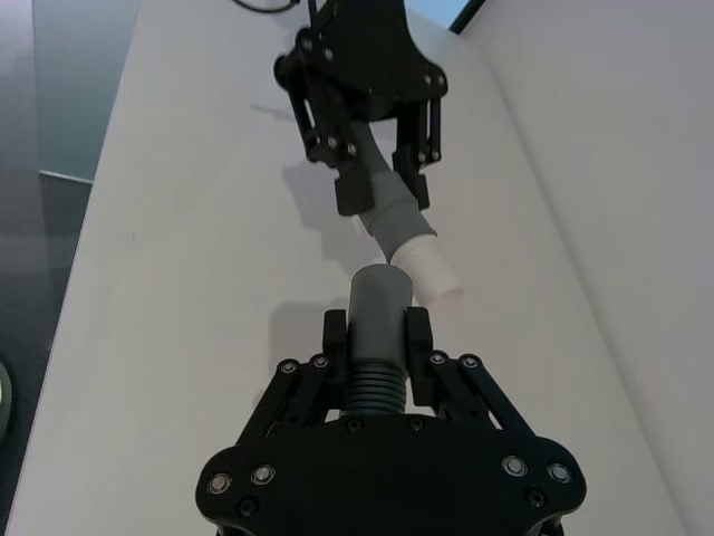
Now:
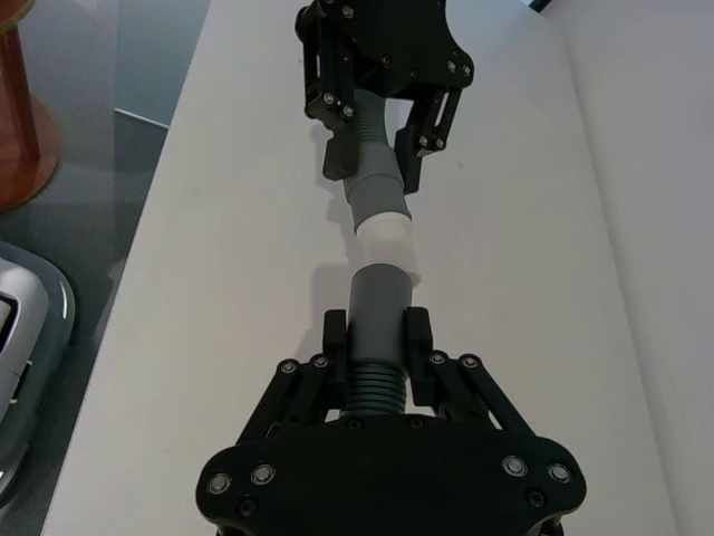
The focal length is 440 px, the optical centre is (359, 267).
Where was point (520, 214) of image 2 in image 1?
[473, 225]
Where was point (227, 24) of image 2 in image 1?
[153, 67]
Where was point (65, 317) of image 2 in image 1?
[1, 402]
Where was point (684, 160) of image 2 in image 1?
[613, 156]
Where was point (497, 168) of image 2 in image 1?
[443, 183]
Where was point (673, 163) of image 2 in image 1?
[604, 160]
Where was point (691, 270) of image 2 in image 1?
[638, 258]
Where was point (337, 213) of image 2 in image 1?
[292, 246]
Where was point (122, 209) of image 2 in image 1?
[57, 275]
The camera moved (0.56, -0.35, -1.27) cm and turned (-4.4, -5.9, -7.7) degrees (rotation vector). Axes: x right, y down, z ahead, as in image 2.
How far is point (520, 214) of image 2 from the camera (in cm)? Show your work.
In image 1: (473, 225)
Lens distortion: small
Corrected for the turn = (473, 225) rotated by (4.4, 5.9, 7.7) degrees = (531, 208)
Shift in x = 531 - 520 = 11 px
Pixels from centre = 531 - 359 = 172 px
Depth = (focal length * move right - pixels from centre * move ahead) / shift = (440 * 0.56 - 172 * (-1.27)) / 11 = (246.4 - (-218.44)) / 11 = 464.84 / 11 = 42.3 cm
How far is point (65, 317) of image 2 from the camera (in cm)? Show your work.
In image 1: (1, 402)
Lens distortion: small
Corrected for the turn = (1, 402) rotated by (4.4, 5.9, 7.7) degrees = (64, 316)
Shift in x = 64 - 65 = -1 px, too small to triangulate
Estimated depth ≈ 85.7 cm
